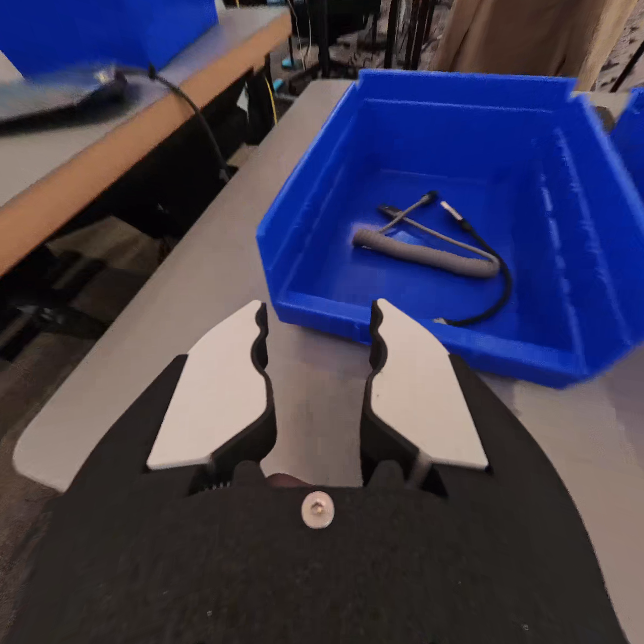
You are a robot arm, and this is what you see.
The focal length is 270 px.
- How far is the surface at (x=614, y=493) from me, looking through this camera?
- About 16.9 centimetres from the camera.
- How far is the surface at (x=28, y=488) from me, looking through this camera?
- About 84.1 centimetres from the camera.
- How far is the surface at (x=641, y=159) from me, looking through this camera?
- About 23.0 centimetres from the camera.
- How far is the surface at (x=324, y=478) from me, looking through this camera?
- About 18.1 centimetres from the camera.
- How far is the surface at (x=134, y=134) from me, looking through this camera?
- About 27.2 centimetres from the camera.
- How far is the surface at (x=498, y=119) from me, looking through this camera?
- About 29.3 centimetres from the camera.
